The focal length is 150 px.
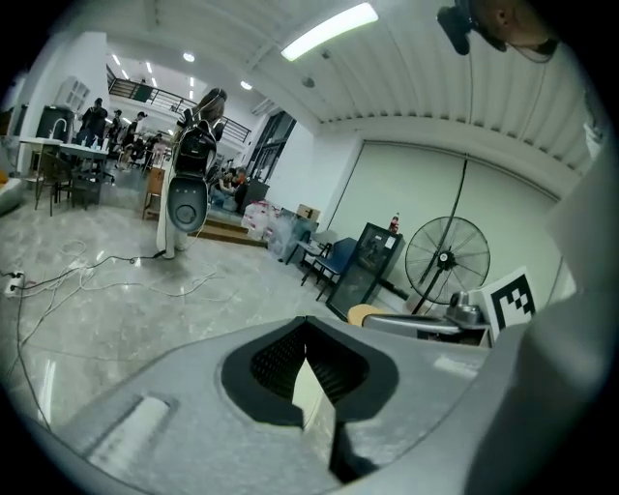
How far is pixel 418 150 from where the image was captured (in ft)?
5.45

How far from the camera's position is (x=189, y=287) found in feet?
3.14

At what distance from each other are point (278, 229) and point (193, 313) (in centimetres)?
182.2

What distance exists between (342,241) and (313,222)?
635 mm

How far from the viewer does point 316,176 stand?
2.70 meters

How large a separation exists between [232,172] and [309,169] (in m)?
1.74

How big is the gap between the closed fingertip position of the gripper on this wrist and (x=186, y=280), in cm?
136.0

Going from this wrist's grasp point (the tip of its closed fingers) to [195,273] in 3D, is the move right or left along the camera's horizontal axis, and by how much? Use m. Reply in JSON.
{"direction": "left", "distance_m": 1.014}

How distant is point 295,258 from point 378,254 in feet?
4.83

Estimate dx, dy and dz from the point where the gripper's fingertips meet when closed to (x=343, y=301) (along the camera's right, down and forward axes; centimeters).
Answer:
(40.0, 53.8, 136.8)

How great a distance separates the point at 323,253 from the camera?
6.995ft

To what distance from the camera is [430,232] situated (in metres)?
1.11

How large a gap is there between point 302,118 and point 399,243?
3.02 m

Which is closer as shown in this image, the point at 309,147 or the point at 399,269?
the point at 399,269

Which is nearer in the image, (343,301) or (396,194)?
(343,301)

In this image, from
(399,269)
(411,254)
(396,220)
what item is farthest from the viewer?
(399,269)

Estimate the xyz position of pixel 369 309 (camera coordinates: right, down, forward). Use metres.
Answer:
(0.455, 0.453, 0.937)

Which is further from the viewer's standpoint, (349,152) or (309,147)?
(309,147)

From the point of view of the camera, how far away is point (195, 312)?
80.0cm

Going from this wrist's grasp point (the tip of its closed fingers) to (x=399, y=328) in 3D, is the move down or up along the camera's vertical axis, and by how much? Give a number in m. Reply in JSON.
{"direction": "down", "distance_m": 0.022}

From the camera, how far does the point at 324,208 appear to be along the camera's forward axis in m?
2.48

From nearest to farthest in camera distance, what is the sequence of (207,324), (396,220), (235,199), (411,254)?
(207,324), (411,254), (396,220), (235,199)

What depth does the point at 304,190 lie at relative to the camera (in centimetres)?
288.0

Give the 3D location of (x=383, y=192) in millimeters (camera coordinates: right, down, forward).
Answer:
(1198, -819, 2022)

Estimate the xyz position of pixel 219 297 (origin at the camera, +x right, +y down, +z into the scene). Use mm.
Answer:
(-696, 415, 1044)

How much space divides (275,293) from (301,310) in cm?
32.4

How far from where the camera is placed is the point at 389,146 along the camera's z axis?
1.98 meters
